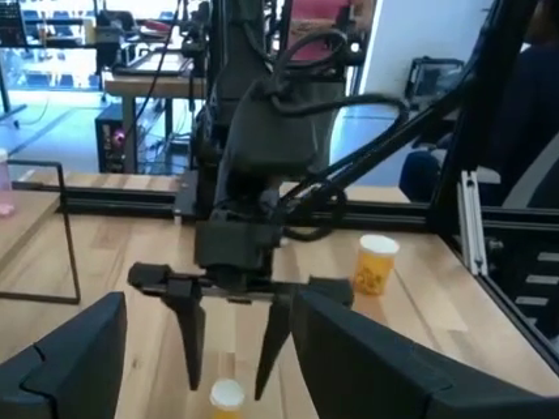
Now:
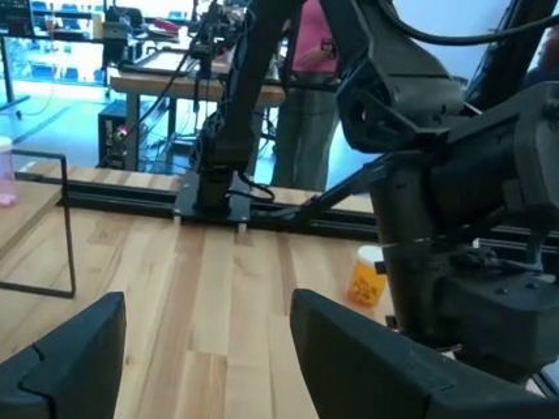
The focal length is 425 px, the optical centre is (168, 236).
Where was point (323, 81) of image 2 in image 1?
[318, 72]
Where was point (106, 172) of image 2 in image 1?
[105, 177]
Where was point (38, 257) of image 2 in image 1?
[41, 266]
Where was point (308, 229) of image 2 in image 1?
[310, 221]
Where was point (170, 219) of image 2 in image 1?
[171, 220]
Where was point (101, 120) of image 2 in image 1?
[98, 125]
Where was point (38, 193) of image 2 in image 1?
[36, 202]
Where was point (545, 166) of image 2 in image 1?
moved
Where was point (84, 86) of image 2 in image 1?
[79, 92]
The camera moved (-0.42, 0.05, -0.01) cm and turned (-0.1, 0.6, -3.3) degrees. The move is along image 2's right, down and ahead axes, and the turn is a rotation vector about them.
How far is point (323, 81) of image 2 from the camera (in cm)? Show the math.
In image 1: (318, 72)
Lens distortion: small
Corrected for the turn = (318, 72) rotated by (0.1, -0.6, 3.3) degrees = (322, 81)
Shift in x = 322 - 323 = -1 px, too small to triangulate
Depth ~ 185.9 cm
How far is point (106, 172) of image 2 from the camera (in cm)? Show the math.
In image 1: (105, 177)
Lens distortion: small
Corrected for the turn = (105, 177) rotated by (0.1, -0.6, 3.3) degrees = (104, 172)
Shift in x = 104 - 106 = -2 px, too small to triangulate
Depth ~ 86.5 cm
